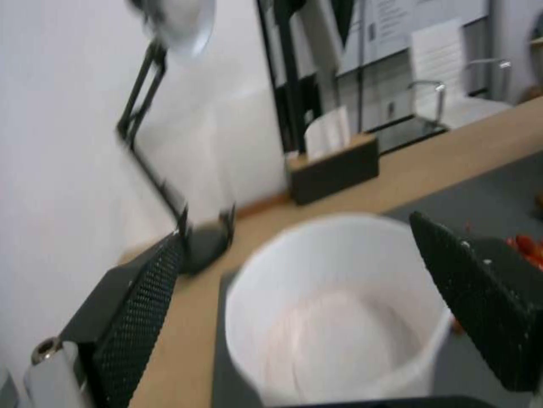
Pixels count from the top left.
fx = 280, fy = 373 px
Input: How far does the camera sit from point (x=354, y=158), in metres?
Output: Point (x=354, y=158) appears at a camera distance of 0.682 m.
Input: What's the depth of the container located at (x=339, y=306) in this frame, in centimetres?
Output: The range from the camera to the container located at (x=339, y=306) is 39.3 cm.
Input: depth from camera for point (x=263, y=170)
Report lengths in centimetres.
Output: The estimated depth of point (x=263, y=170) from the camera is 74.8 cm.
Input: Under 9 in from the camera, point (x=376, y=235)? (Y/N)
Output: N
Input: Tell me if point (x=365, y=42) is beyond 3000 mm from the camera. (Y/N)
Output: N
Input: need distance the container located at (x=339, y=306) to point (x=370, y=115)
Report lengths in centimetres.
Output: The container located at (x=339, y=306) and point (x=370, y=115) are 261.5 cm apart.
